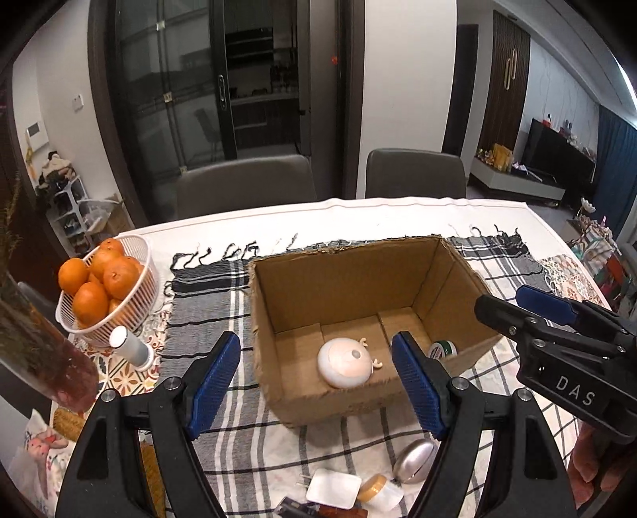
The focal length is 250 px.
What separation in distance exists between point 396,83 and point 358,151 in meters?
0.491

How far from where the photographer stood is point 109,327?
28.8 cm

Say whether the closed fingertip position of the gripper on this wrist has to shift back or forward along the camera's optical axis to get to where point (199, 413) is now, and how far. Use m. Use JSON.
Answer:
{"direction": "back", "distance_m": 0.065}

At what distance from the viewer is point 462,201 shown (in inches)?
25.44

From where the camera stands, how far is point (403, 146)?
4.311ft

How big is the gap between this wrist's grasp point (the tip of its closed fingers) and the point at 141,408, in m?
0.094

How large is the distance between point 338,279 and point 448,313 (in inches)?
6.06

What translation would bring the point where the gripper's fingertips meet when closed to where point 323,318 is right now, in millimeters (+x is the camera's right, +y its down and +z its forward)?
(11, 32, 210)

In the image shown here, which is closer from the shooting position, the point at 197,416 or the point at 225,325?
the point at 197,416

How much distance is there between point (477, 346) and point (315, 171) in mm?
1649

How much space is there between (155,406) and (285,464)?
0.249 m

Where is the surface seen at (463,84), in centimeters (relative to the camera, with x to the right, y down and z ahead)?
(172.3, -216.8, 182.6)

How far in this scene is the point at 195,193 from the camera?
0.567 meters

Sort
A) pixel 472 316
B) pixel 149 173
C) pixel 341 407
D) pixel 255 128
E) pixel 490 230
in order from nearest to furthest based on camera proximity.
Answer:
1. pixel 341 407
2. pixel 472 316
3. pixel 490 230
4. pixel 149 173
5. pixel 255 128

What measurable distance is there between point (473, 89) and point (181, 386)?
327.1 cm

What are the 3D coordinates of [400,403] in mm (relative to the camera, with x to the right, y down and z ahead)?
(112, 174, 275)

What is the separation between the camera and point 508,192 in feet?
6.598

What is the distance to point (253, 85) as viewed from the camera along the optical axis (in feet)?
8.386

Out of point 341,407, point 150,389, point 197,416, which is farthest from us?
point 150,389

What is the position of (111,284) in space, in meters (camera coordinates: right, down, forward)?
(-0.324, 0.022, 0.289)

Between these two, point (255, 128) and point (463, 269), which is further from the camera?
point (255, 128)

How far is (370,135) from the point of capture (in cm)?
125.0

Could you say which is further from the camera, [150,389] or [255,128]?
[255,128]

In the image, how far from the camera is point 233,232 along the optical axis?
0.531 meters

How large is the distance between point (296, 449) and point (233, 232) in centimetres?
45.1

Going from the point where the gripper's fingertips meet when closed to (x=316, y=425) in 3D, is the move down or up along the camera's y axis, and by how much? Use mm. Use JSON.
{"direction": "down", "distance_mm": 156}

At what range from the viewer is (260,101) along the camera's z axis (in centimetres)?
250.1
